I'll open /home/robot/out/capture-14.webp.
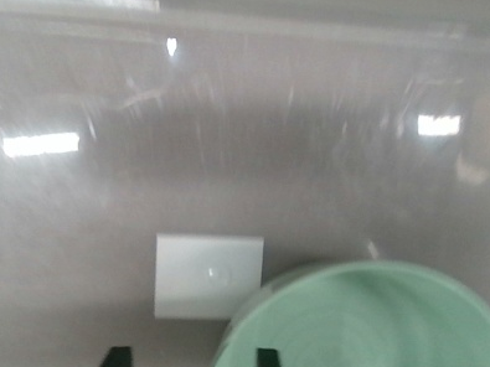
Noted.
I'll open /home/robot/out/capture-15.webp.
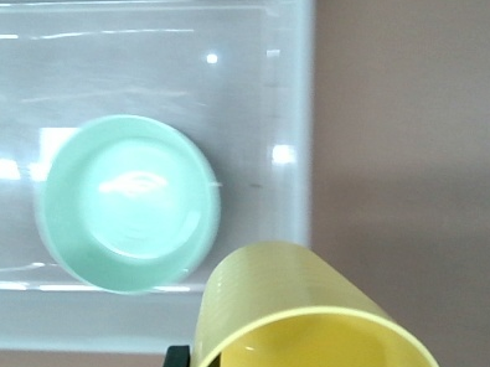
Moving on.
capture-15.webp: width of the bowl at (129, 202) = 13 cm.
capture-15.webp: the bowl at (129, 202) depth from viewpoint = 37 cm.
